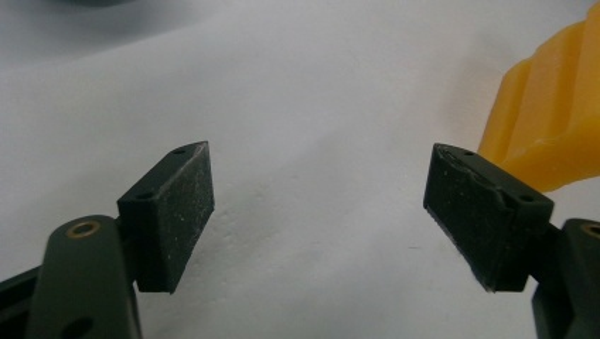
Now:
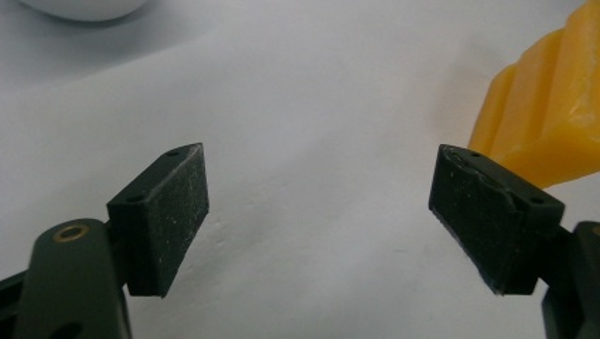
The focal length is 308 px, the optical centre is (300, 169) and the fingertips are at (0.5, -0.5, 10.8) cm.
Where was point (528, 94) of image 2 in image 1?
[549, 87]
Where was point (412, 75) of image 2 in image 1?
[424, 68]
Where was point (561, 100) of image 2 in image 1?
[588, 93]
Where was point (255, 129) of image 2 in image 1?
[263, 122]
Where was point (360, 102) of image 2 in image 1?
[371, 94]
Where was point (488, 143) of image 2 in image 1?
[505, 138]
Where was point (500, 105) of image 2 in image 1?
[515, 99]
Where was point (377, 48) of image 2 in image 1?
[388, 39]
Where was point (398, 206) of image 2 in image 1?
[411, 201]
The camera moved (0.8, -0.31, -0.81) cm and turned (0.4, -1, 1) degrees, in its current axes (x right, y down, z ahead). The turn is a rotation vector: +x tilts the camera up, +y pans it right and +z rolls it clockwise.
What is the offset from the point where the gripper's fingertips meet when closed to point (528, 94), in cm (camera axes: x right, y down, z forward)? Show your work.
Match in image 1: (549, 87)
Lens distortion: small
Corrected for the turn = (549, 87) rotated by (-0.4, 1, -1) degrees = (556, 84)
Shift in x = 556 - 528 = 28 px
Pixels from centre = 556 - 300 = 256 px
Depth = (focal length × move right - pixels from centre × move ahead) / shift = (308 × 0.8 - 256 × (-0.81)) / 28 = (246.4 - (-207.36)) / 28 = 453.76 / 28 = 16.2 cm
Right of the camera ≈ 12.2 cm
Down from the camera ≈ -4.0 cm
From the fingertips = (right, down, depth) - fingertips = (12.2, -4.0, 16.2) - (0.5, -0.5, 10.8) = (11.7, -3.5, 5.4) cm
Between the fingers? no
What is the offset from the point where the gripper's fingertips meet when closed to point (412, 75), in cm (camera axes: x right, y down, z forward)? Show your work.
Match in image 1: (424, 68)
Lens distortion: small
Corrected for the turn = (424, 68) rotated by (-0.4, 1, -1) degrees = (428, 67)
Shift in x = 428 - 412 = 16 px
Pixels from centre = 428 - 300 = 128 px
Depth = (focal length × move right - pixels from centre × move ahead) / shift = (308 × 0.8 - 128 × (-0.81)) / 16 = (246.4 - (-103.68)) / 16 = 350.08 / 16 = 21.9 cm
Right of the camera = (x - centre x) × depth / focal length = (412 - 300) × 21.9 / 308 = 8.0 cm
Down from the camera = (y - centre y) × depth / focal length = (75 - 169) × 21.9 / 308 = -6.7 cm
From the fingertips = (right, down, depth) - fingertips = (8.0, -6.7, 21.9) - (0.5, -0.5, 10.8) = (7.5, -6.2, 11.1) cm
Between the fingers? no
